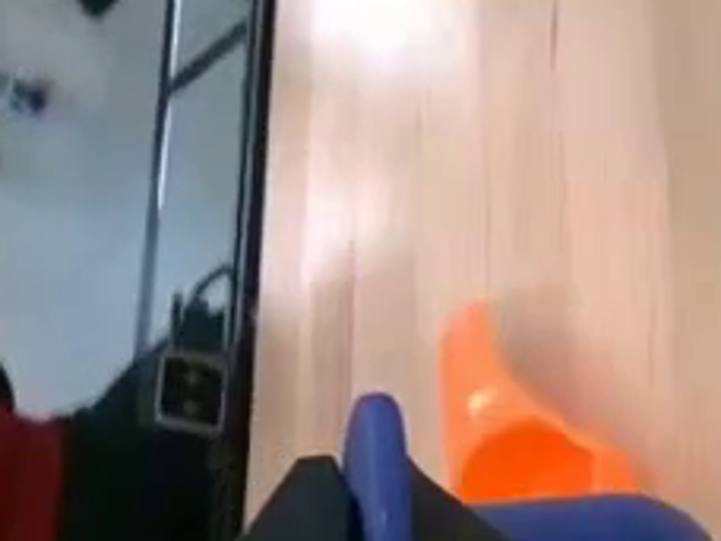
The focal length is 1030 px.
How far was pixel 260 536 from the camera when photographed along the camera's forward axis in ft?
0.282

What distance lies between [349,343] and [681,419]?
0.204m

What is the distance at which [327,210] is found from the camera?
1.952 feet

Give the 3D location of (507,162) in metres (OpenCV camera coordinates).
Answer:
(0.067, -0.049, 0.491)

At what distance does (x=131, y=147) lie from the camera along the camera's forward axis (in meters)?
3.118

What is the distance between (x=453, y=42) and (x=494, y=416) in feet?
0.745

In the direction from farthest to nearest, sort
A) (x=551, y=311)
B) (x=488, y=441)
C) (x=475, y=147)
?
(x=475, y=147) > (x=551, y=311) > (x=488, y=441)

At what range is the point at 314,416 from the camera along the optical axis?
54.9cm

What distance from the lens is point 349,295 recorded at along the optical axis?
556mm

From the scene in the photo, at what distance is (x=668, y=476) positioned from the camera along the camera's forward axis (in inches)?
14.90

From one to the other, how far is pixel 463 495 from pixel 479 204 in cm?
15.2

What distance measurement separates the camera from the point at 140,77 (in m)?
3.222

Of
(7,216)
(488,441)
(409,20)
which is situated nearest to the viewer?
(488,441)

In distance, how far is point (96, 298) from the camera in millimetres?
2952

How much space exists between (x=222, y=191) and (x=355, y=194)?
154 millimetres

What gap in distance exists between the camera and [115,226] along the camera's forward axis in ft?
9.918

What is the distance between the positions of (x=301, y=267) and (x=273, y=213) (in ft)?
0.188

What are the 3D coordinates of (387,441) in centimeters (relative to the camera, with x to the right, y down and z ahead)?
(0.2, 1.7, 9.9)

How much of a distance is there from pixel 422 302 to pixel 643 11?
6.37 inches

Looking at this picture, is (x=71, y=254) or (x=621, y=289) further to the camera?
(x=71, y=254)

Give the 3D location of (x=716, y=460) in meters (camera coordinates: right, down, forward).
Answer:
(0.122, 0.066, 0.367)

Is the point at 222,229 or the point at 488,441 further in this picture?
the point at 222,229

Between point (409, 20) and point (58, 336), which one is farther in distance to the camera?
point (58, 336)
